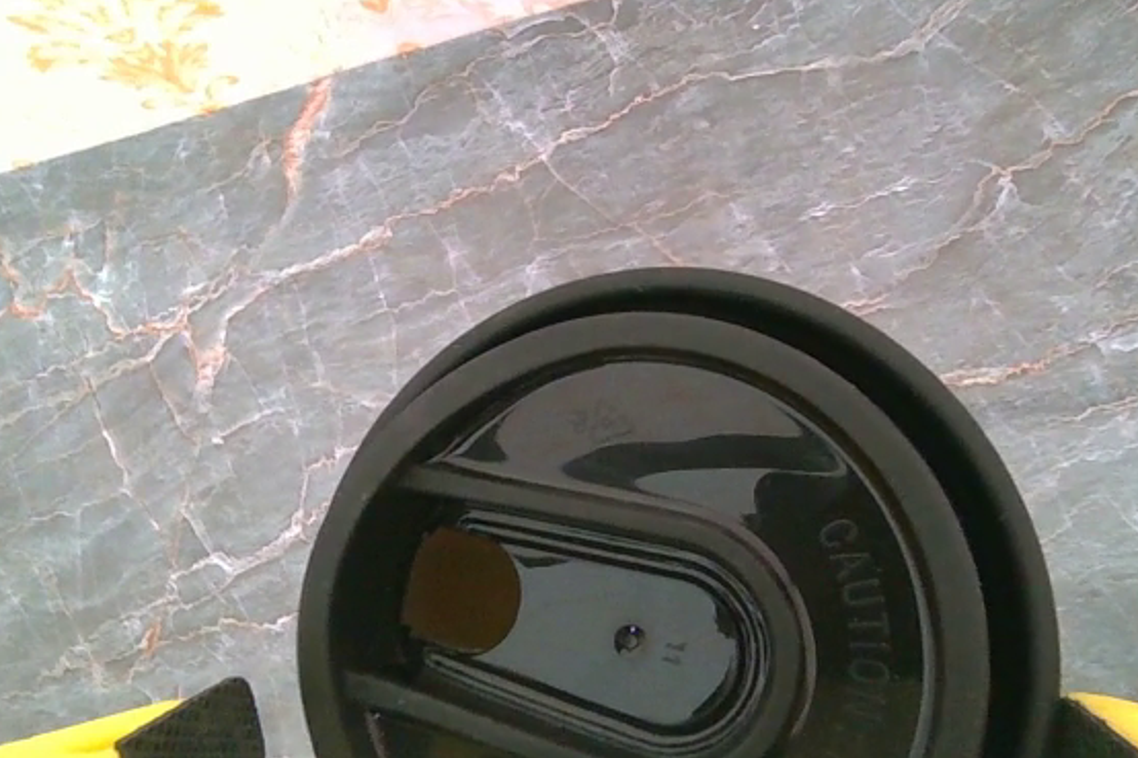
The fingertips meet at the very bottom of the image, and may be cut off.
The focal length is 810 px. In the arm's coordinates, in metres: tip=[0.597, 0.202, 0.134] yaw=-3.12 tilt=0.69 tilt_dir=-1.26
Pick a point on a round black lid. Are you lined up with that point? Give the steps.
Round black lid: at (674, 623)
Where the gripper would land, going straight down: (638, 729)
Offset right in the picture ≈ 0.004 m
Offset up in the picture ≈ 0.013 m
Picture right, in the arm's axes = (cos(yaw), sin(yaw)) = (cos(-3.12), sin(-3.12)) = (-1.000, -0.022)
Picture up, in the arm's axes = (-sin(yaw), cos(yaw)) = (0.022, -1.000)
Move = offset right × picture right + offset up × picture up = 0.004 × (-1.000, -0.022) + 0.013 × (0.022, -1.000) = (-0.004, -0.013) m
New position = tip + move = (0.597, 0.202) + (-0.004, -0.013) = (0.593, 0.189) m
Length of the move = √((-0.004)² + (-0.013)²) = 0.014 m
Lined up (within 0.02 m)? 0.014 < 0.02, so yes
